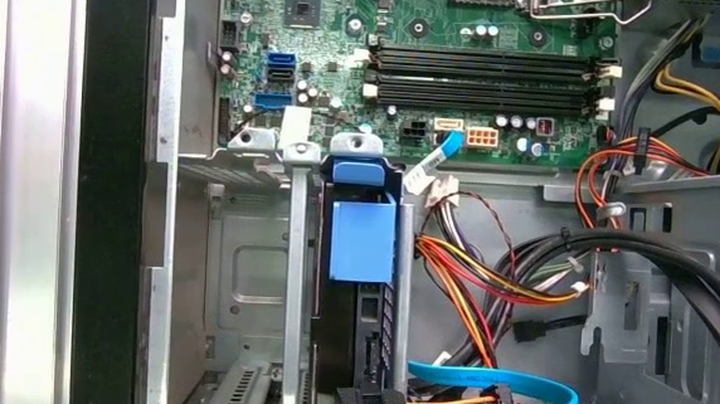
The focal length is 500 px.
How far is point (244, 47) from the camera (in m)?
0.298
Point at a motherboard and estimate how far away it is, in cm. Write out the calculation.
Location: (384, 23)
Endpoints: (221, 35), (615, 39)
Size in the image = sqrt((615 - 221)**2 + (39 - 35)**2) = 394 px
Physical size ~ 24.0 cm
Distance from the camera = focal length * physical size / size in the image = 500 * 24.0 / 394 = 30.5 cm
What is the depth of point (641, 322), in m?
0.266
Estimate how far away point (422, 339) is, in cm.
31.9
